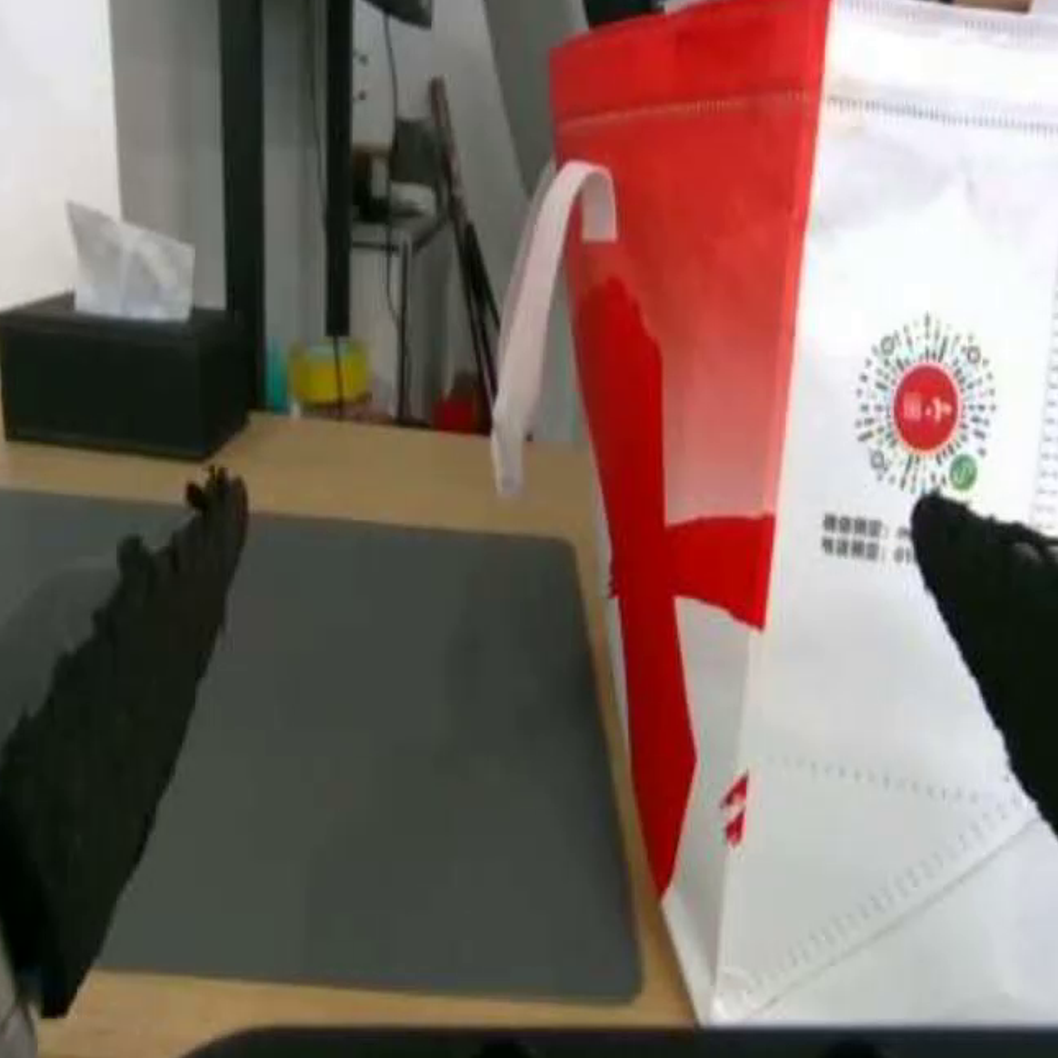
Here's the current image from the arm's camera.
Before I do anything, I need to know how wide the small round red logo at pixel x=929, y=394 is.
2.1 cm.
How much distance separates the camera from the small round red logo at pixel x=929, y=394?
26.1 cm.
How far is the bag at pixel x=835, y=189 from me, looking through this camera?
25.5 cm.
